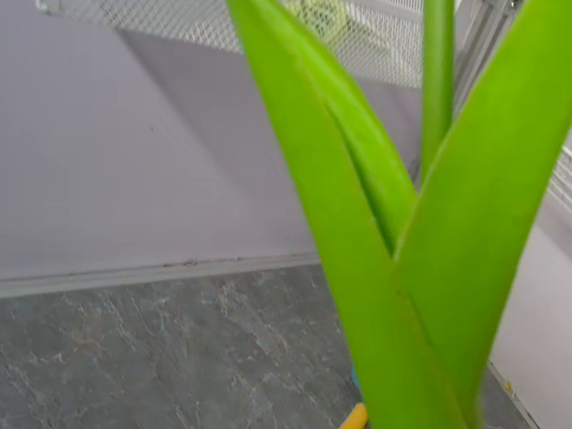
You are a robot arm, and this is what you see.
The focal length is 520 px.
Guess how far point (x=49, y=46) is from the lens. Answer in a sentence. Point (x=49, y=46) sits about 48.1 cm away.
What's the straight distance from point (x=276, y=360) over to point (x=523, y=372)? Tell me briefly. Roughly 29.3 cm.
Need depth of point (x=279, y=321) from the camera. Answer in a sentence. It's about 58.8 cm away.
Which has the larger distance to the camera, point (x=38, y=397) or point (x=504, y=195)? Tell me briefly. point (x=38, y=397)
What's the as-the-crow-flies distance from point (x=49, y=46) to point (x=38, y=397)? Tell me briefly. roughly 26.2 cm
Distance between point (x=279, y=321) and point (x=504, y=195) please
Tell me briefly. Best guess: 53.6 cm.
